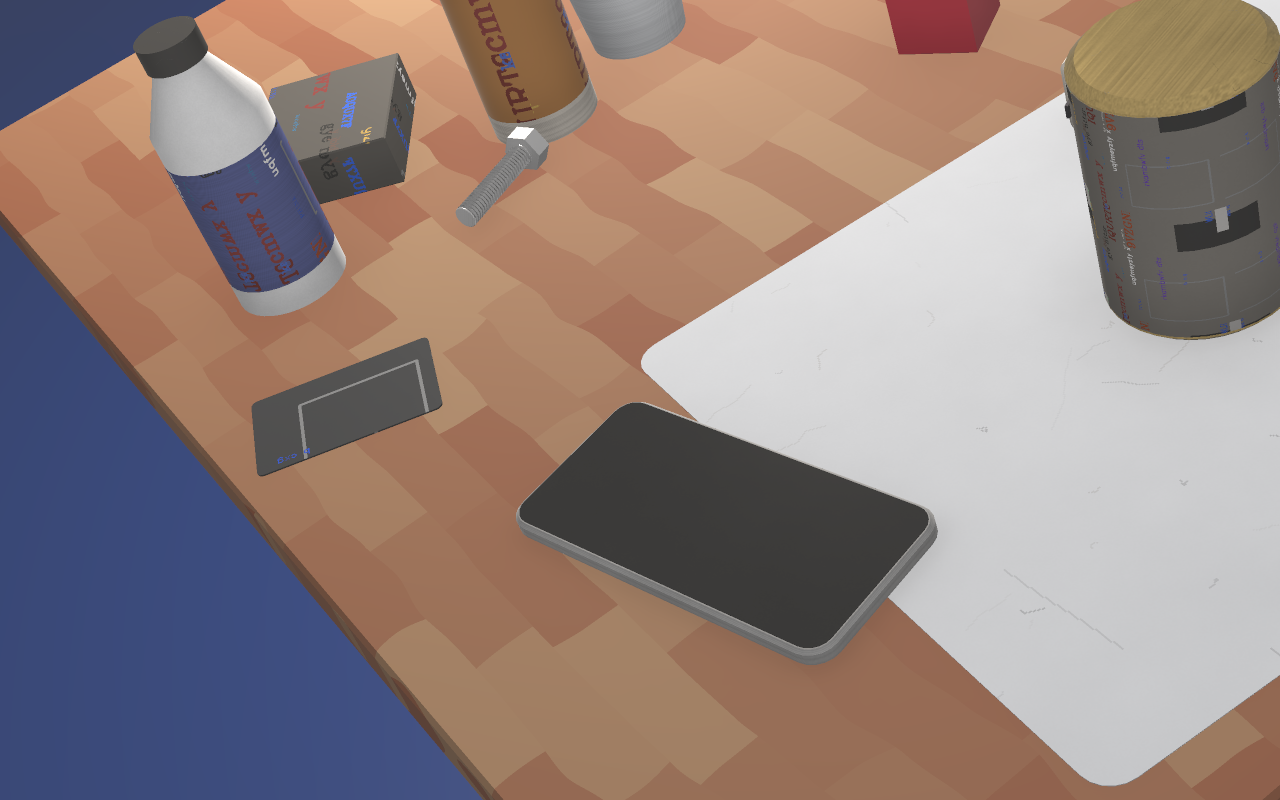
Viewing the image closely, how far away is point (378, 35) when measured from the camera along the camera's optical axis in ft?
3.630

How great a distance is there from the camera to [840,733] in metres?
0.631

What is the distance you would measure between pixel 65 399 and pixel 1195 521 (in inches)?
68.22

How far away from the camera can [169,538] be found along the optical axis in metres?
1.921

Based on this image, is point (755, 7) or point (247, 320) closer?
point (247, 320)

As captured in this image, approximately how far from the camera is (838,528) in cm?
68.9

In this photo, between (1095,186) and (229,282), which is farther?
(229,282)

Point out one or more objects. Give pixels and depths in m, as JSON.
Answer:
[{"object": "box", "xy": [349, 126], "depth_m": 0.977}, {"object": "can", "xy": [1182, 162], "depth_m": 0.660}]

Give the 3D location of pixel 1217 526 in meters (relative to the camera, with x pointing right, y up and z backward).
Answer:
(0.196, -0.043, -0.648)

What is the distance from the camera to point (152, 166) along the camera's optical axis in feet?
3.508

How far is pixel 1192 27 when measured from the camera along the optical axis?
2.214ft

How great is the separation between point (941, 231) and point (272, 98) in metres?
0.399

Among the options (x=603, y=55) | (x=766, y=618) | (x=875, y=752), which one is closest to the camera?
(x=875, y=752)

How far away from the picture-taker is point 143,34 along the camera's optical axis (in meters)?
0.857

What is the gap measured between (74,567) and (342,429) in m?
1.193

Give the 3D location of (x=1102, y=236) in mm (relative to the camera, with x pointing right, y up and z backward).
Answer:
(172, 61, -710)

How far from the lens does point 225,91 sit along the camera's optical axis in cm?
85.8

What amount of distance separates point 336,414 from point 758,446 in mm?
210
